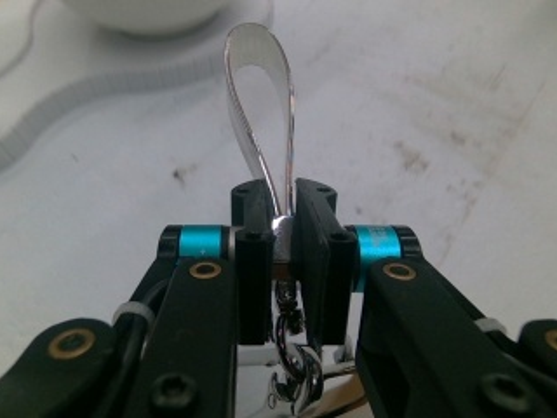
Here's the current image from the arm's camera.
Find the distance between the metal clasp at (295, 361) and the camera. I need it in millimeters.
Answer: 89 millimeters
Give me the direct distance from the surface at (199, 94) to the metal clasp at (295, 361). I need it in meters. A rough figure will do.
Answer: 0.18 meters
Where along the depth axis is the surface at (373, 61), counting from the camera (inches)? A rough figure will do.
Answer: 10 inches
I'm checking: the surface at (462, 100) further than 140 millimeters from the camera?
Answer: yes
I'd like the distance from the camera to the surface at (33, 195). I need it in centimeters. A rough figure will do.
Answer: 18 centimeters
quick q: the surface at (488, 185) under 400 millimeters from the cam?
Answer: yes
